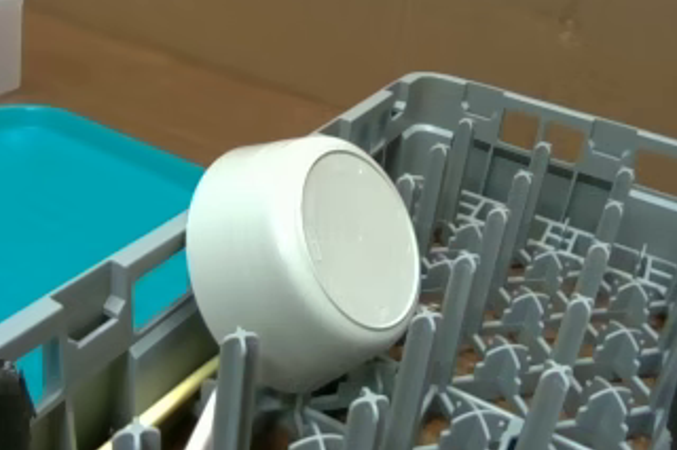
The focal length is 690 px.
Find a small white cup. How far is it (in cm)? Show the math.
Position in the image: (301, 241)
Edges: (247, 148), (355, 364)
Size in the image = sqrt((355 - 247)**2 + (364 - 148)**2) = 241 px
True size ~ 10.1 cm
Distance = focal length * true size / size in the image = 690 * 10.1 / 241 = 28.9 cm
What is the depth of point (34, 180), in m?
0.492
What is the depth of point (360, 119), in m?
0.433
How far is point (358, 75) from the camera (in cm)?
69.4
